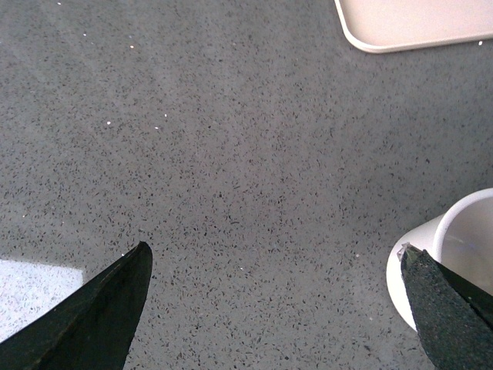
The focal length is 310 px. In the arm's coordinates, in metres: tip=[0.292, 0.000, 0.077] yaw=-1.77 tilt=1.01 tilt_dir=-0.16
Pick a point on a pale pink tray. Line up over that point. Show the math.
Pale pink tray: at (377, 26)
Where the gripper would land: (266, 308)
Error right in the picture ≈ 0.124 m
Error up in the picture ≈ 0.276 m
Picture right, in the arm's axes = (cos(yaw), sin(yaw)) = (cos(-1.77), sin(-1.77)) = (-0.198, -0.980)
Picture up, in the arm's axes = (-sin(yaw), cos(yaw)) = (0.980, -0.198)
Move = error right × picture right + error up × picture up = 0.124 × (-0.198, -0.980) + 0.276 × (0.980, -0.198) = (0.246, -0.176) m
Goal = tip + move = (0.292, 0.000) + (0.246, -0.176) = (0.538, -0.176) m
Length of the move = √(0.246² + (-0.176)²) = 0.302 m
Lined up before moving (within 0.02 m)? 0.302 ≥ 0.02, so no
